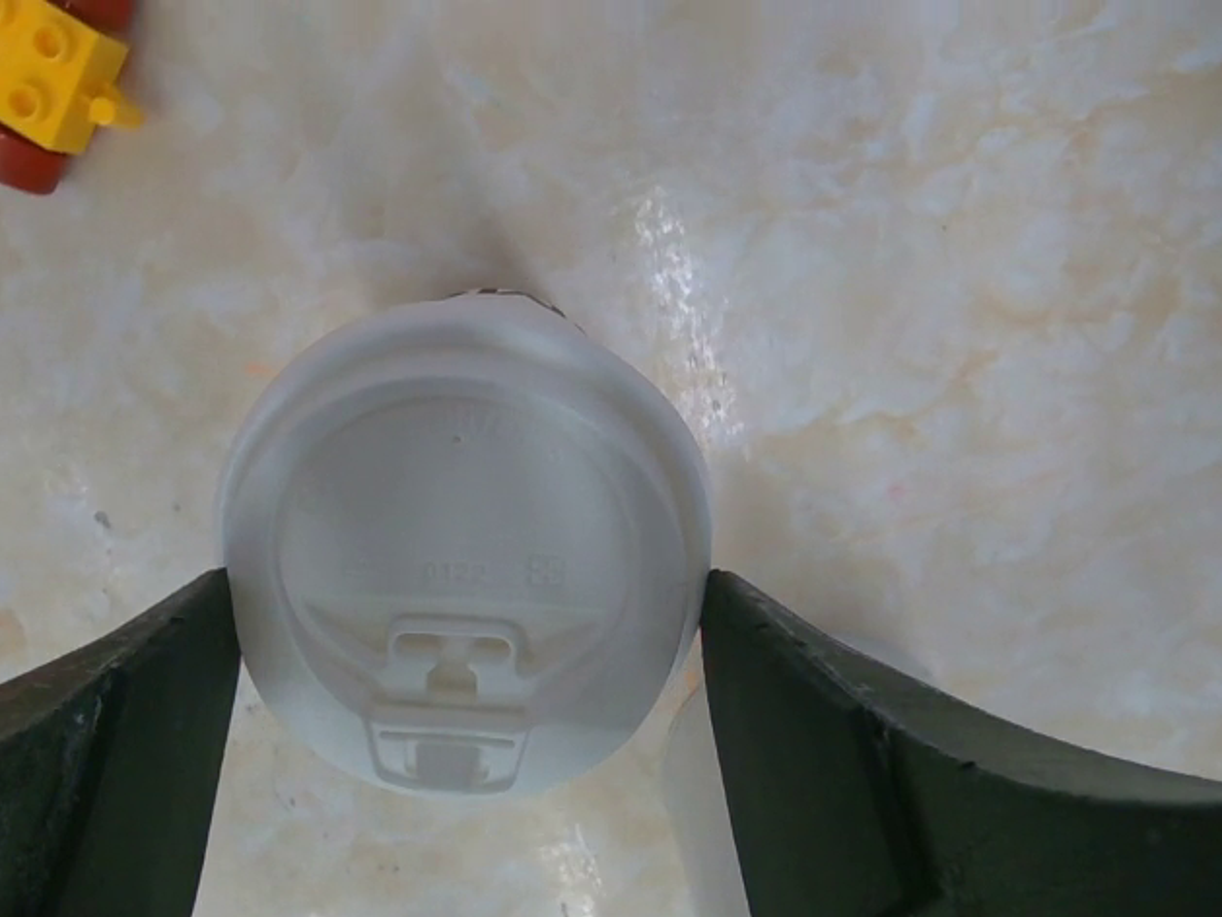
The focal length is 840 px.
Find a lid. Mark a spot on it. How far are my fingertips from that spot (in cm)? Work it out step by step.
Where the fingertips would meet: at (475, 588), depth ≈ 14.9 cm
Lid: at (465, 504), depth ≈ 13.4 cm
Forward = object depth - fingertip depth = 13.4 - 14.9 = -1.5 cm
Right of the fingertips ≈ -0.1 cm
Down from the fingertips ≈ -1.5 cm
Distance = √(forward² + right² + down²) = √((-1.5)² + (-0.1)² + (-1.5)²) = 2.1 cm
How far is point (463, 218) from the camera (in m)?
0.247
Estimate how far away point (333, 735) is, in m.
0.144
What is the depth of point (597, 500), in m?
0.134
